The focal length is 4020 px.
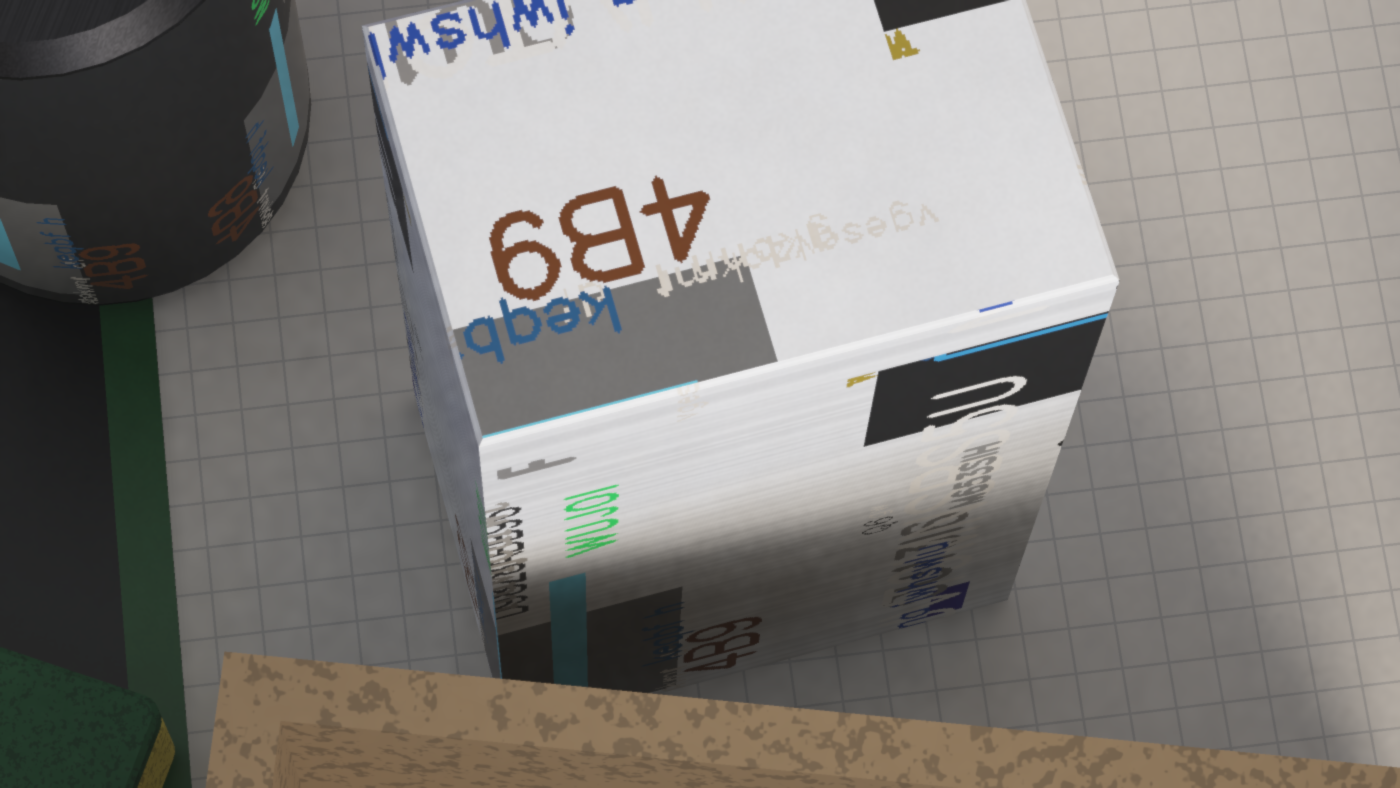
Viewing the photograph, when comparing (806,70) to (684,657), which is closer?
(806,70)

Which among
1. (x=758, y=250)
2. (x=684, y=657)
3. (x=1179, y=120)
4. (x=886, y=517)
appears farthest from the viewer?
(x=1179, y=120)

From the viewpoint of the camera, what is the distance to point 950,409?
22.82 inches

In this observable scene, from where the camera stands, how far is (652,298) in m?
0.542

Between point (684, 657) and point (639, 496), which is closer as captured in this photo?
point (639, 496)

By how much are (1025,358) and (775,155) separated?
0.048 meters

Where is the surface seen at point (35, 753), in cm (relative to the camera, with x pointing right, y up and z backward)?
(-10.9, -5.9, -65.6)

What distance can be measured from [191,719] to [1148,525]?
17.0 centimetres

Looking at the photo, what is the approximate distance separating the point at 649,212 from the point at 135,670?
185 millimetres

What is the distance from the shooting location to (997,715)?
691 mm

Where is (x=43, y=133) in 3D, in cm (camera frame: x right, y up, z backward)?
(-10.3, 4.1, -63.1)

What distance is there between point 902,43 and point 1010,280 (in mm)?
37

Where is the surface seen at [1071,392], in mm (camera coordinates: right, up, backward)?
(54, 0, -589)

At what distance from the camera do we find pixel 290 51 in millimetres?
678

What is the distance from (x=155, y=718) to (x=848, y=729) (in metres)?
0.144

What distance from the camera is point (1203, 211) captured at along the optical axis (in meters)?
0.722

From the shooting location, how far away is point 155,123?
0.640 m

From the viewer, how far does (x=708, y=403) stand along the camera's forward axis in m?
0.545

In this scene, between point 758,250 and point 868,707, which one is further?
point 868,707

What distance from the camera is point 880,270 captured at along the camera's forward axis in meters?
0.544

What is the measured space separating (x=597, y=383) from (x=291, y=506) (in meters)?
0.174

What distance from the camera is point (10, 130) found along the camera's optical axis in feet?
2.068

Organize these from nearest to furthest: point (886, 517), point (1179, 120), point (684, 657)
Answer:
point (886, 517)
point (684, 657)
point (1179, 120)
